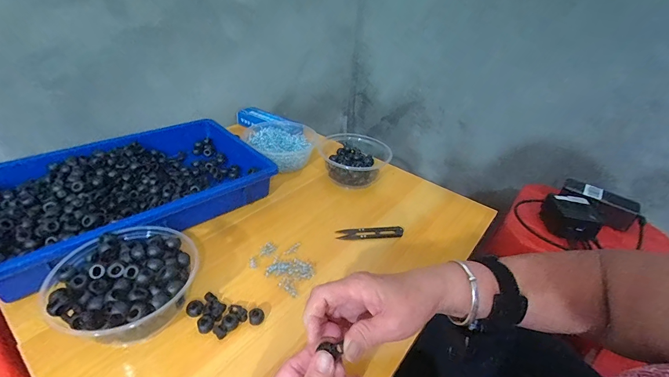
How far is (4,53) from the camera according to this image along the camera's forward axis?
0.445 metres

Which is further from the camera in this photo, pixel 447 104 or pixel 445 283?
pixel 447 104

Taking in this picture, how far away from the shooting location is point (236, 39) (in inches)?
28.47

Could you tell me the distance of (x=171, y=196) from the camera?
497 mm

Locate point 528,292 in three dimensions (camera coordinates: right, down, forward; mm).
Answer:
(186, 100, 310)

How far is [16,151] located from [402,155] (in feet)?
3.111

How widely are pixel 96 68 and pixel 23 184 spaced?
211mm

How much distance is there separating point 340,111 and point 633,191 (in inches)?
32.34

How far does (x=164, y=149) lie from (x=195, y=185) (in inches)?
5.00

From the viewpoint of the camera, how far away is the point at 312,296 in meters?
0.269

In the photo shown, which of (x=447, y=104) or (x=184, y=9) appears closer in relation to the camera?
(x=184, y=9)

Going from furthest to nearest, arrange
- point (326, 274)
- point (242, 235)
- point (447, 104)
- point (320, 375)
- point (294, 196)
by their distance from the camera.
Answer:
point (447, 104), point (294, 196), point (242, 235), point (326, 274), point (320, 375)

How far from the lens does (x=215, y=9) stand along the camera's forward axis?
25.52 inches

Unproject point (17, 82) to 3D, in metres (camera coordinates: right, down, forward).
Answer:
(-0.456, -0.153, 0.465)

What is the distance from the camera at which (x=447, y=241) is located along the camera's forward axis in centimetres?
50.9

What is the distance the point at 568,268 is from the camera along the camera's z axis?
31.5 cm

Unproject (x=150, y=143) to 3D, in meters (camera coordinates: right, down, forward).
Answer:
(-0.334, -0.081, 0.587)

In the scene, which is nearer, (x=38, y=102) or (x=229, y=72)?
(x=38, y=102)

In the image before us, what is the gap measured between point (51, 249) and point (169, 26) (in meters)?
0.436

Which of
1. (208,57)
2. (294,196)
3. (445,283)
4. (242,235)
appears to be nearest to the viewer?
(445,283)

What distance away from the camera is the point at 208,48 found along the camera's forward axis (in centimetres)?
67.4

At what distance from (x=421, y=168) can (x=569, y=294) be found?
815mm

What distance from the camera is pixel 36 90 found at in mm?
485
